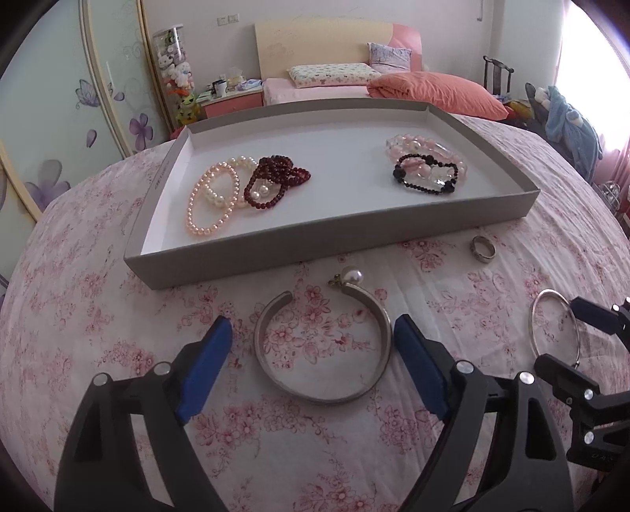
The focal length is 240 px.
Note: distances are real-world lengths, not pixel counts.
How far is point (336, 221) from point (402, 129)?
22.2 cm

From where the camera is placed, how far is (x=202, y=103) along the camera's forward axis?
137.8cm

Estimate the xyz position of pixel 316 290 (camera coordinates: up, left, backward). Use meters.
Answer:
(-0.019, -0.002, -0.135)

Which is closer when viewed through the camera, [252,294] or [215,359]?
[215,359]

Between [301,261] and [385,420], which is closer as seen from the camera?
[385,420]

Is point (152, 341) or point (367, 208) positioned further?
point (367, 208)

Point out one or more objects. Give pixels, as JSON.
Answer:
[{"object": "dark red bead strand", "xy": [276, 179]}, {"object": "black bead bracelet", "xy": [425, 175]}, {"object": "floral bedsheet", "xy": [99, 315]}, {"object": "open silver cuff bracelet", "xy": [323, 354]}]

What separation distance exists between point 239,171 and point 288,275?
12.1 cm

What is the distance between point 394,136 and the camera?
0.246 meters

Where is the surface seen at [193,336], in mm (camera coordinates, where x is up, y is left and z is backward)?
(-44, 67, -118)

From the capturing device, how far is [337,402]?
9.6cm

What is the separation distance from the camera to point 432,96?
0.837 metres

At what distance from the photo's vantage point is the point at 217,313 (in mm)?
127

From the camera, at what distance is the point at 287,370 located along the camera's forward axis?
0.108m

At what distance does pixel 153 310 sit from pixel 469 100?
55.33 inches

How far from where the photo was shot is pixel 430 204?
124 mm

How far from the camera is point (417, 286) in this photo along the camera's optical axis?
5.22 inches

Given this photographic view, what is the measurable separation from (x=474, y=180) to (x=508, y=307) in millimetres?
140
